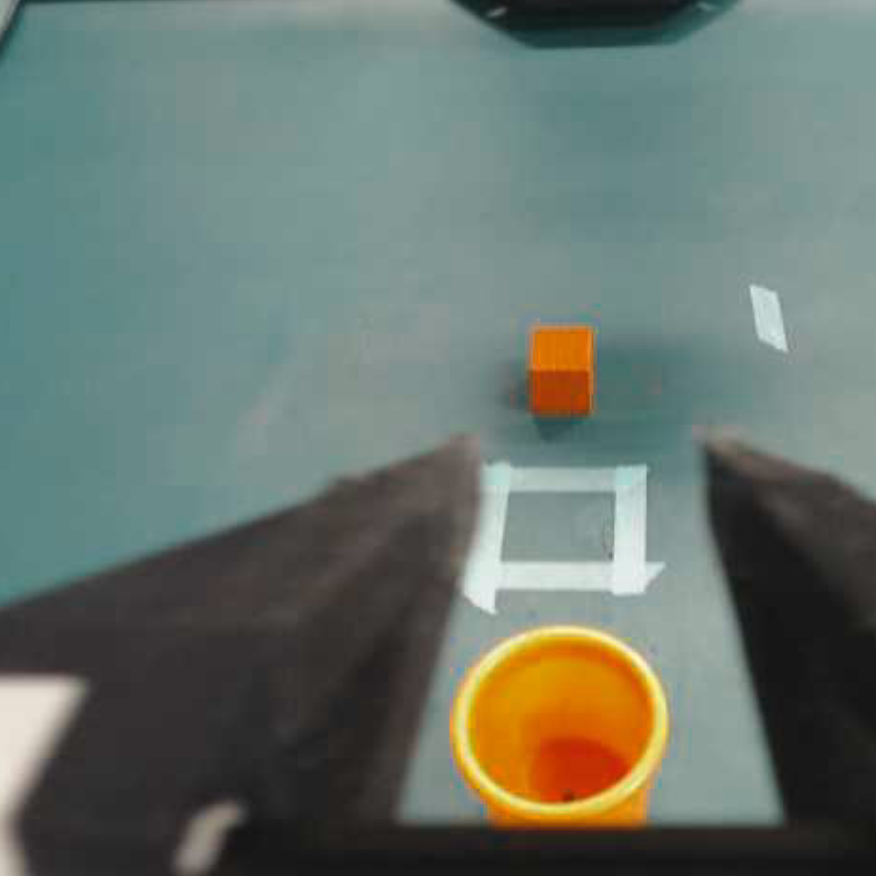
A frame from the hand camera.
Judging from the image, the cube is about 3.7 centimetres long.
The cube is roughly 2.5 centimetres across.
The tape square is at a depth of 44.9 centimetres.
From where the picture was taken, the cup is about 37.8 centimetres away.
